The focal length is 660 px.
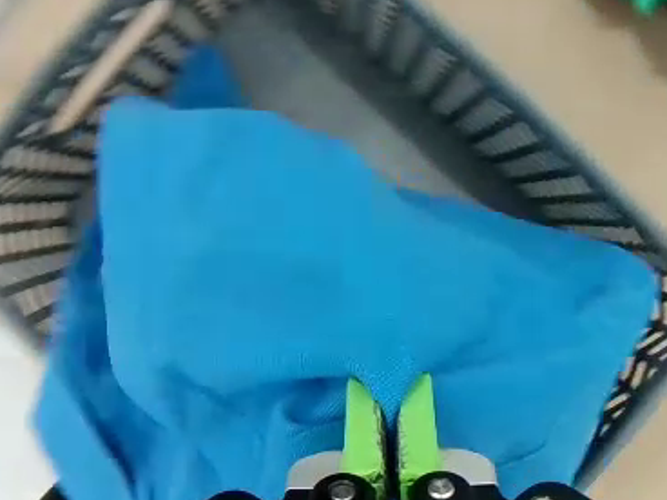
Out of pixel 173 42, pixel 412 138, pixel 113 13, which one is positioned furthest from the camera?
pixel 412 138

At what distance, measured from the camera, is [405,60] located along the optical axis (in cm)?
32.5

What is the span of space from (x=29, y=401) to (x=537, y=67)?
94.9 cm

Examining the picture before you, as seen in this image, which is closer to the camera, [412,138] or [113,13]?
[113,13]

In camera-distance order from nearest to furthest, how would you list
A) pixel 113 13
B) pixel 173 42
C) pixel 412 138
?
pixel 113 13
pixel 173 42
pixel 412 138

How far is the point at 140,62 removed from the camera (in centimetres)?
32.6

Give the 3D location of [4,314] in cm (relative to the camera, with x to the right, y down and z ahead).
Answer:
(-14.9, 2.9, 27.0)

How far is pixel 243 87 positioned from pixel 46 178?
0.414 ft

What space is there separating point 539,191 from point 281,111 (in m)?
0.154

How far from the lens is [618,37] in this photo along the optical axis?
1.224 ft

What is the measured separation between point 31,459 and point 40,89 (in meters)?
0.740

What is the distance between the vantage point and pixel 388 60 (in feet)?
1.135

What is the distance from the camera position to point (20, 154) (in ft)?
0.939

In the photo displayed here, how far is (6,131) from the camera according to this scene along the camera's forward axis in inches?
10.38

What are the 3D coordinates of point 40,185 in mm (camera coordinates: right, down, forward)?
(-156, -33, 325)

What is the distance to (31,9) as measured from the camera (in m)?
0.379

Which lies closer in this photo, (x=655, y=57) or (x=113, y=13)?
(x=113, y=13)

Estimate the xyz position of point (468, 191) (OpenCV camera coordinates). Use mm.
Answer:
(79, -35, 380)

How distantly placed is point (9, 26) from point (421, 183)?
0.287m

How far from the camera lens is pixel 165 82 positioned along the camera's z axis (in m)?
0.372

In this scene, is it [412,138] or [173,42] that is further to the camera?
[412,138]

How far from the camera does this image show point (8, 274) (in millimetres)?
290

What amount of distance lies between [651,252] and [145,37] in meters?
0.264
